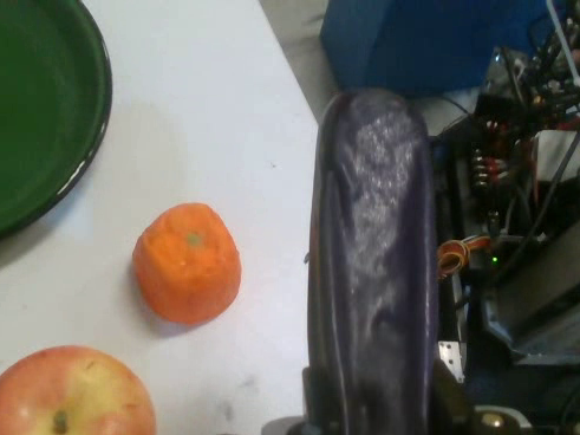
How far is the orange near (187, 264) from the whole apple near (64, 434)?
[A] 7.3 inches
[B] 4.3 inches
B

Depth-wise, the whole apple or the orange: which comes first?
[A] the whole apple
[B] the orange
A

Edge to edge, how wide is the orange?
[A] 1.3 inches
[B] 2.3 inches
B

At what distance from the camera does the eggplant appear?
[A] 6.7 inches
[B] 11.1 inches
A

